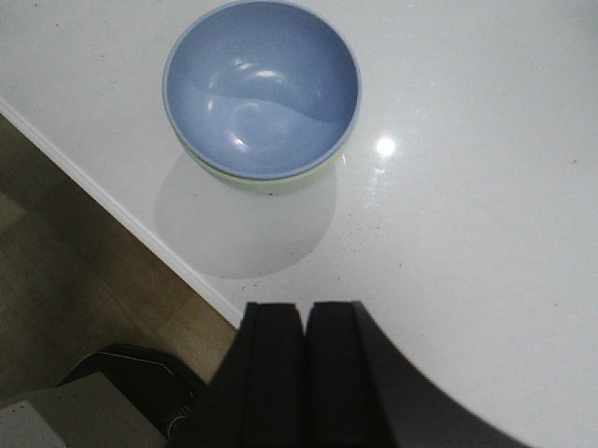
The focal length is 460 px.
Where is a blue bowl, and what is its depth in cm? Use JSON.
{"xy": [260, 86], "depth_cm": 37.8}
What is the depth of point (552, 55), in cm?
41.9
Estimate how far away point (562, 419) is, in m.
0.30
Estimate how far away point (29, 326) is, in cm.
104.9
